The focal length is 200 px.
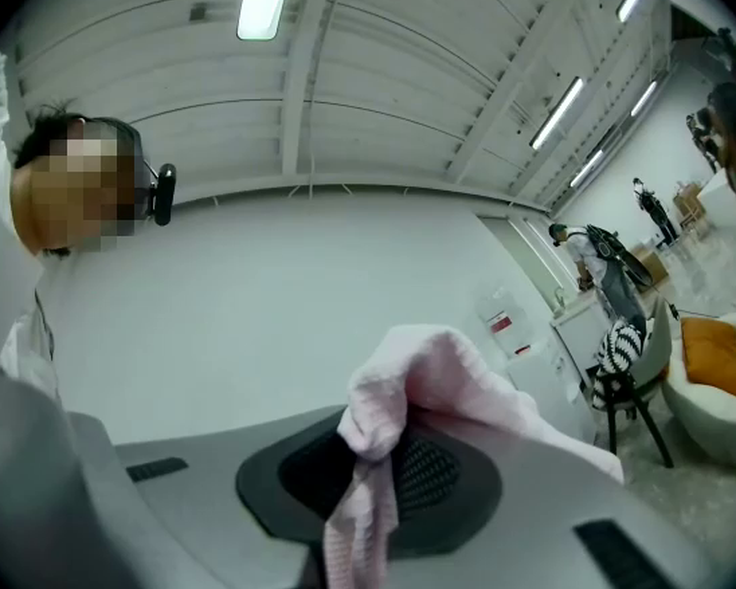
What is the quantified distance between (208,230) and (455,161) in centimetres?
252.1

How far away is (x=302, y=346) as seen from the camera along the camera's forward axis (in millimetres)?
930

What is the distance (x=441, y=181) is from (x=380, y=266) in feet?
4.890

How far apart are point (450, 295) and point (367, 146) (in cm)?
146.4

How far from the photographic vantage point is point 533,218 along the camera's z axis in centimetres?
354.2

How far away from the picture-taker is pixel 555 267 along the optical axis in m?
2.705

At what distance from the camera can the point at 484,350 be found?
1.192m

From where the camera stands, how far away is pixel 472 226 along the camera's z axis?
6.801ft

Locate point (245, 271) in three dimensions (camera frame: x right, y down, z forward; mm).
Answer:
(-708, -139, 1074)

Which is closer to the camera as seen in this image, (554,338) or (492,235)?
(554,338)

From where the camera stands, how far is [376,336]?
106.0cm

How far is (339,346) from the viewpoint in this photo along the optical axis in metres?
0.977

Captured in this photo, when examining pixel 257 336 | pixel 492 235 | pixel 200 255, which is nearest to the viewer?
pixel 257 336

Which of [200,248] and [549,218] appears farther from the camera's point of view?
[549,218]

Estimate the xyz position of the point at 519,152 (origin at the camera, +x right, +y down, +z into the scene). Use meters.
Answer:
(2.199, -2.143, 2.252)

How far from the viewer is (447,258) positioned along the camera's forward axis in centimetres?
160.7

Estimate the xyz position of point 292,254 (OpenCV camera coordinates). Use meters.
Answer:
(-0.473, -0.255, 1.224)

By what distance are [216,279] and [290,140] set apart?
1039 millimetres

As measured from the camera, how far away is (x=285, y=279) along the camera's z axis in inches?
43.82

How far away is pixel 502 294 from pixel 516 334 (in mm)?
275

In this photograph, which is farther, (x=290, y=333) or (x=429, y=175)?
(x=429, y=175)

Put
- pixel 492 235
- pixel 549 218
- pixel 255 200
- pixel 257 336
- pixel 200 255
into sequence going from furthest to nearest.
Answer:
pixel 549 218 > pixel 492 235 > pixel 255 200 > pixel 200 255 > pixel 257 336

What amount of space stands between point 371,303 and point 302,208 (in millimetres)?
959
